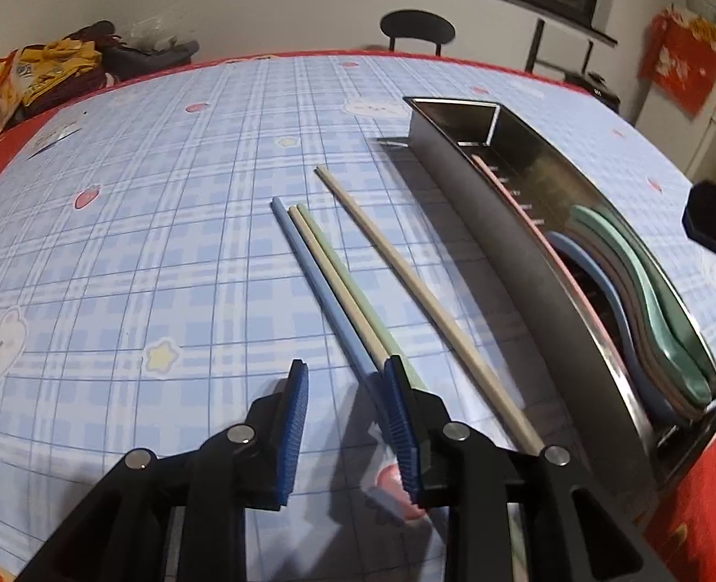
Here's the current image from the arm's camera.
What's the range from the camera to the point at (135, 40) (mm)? 610 millimeters
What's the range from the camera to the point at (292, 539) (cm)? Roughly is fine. 10 centimeters
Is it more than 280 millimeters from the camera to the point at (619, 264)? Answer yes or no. no
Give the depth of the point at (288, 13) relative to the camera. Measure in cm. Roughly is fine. 87 centimeters
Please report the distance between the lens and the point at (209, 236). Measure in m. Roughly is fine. 0.18 meters
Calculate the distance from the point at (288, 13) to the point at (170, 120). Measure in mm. 981 millimeters
